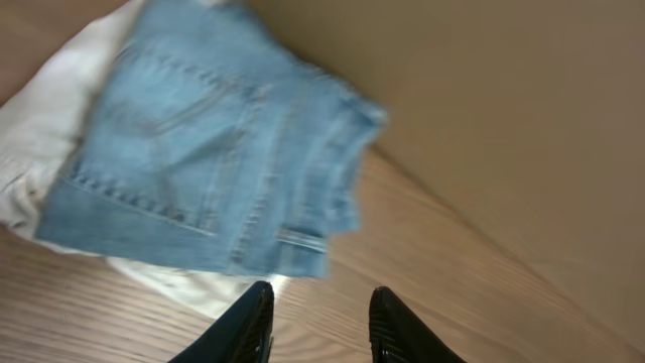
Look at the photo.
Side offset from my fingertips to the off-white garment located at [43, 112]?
Left: 20.3 cm
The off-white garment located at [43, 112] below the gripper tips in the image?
No
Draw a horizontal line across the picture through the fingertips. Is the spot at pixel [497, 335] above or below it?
Below
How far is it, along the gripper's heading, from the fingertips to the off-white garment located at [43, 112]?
16.3 cm
